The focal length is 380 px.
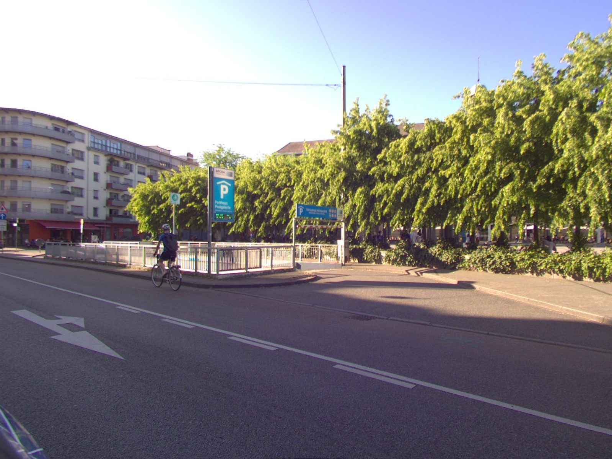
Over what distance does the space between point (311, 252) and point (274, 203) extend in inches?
188

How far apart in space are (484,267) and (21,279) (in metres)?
17.5

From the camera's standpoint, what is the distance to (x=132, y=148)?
7020 cm

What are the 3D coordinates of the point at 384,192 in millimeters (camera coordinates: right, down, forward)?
(3716, -1702, 18008)

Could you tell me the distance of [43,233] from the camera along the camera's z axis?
53.7 m

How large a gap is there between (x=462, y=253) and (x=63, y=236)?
195ft

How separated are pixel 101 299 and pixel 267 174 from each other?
19537mm

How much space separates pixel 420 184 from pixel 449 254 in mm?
3188

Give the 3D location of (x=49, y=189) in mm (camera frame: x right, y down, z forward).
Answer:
(-36540, -5529, 54419)

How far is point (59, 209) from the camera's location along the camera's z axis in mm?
56307

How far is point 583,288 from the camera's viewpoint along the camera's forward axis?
1062cm

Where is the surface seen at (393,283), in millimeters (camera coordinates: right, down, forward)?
(2932, 1748, 12787)

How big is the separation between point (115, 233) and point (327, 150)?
5626 centimetres

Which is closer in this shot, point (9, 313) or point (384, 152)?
point (9, 313)

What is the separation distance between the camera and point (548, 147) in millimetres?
12666

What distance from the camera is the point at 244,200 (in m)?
28.8

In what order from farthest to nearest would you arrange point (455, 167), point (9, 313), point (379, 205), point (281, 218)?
1. point (281, 218)
2. point (379, 205)
3. point (455, 167)
4. point (9, 313)

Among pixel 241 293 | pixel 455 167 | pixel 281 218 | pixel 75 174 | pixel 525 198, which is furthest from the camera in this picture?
pixel 75 174

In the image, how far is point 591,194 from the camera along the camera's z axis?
11.9m

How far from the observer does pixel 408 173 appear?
16936 millimetres

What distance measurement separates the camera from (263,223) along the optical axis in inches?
1099

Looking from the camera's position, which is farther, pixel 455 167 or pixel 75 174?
pixel 75 174

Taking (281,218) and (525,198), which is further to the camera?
(281,218)
